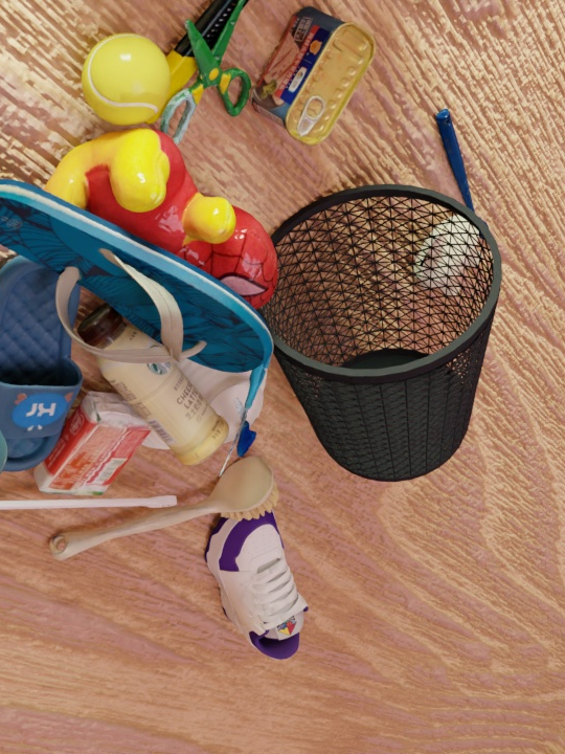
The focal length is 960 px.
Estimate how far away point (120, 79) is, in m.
0.67
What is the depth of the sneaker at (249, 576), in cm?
115.4
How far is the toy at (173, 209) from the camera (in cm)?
77.7
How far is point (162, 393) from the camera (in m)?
0.83
